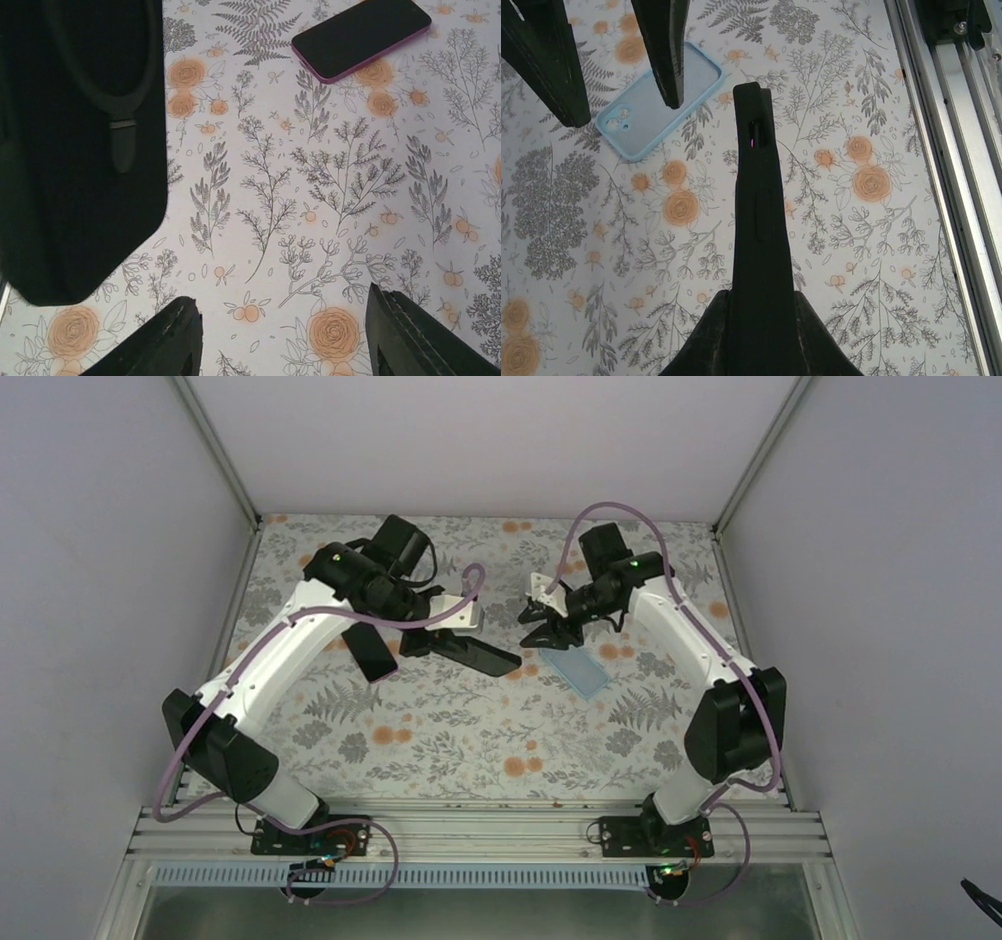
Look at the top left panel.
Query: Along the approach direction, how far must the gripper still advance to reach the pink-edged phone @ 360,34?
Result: 359 millimetres more.
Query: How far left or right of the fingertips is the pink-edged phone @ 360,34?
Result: Probably 71 millimetres to the right.
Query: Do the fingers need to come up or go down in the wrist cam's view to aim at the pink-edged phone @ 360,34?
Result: It's up.
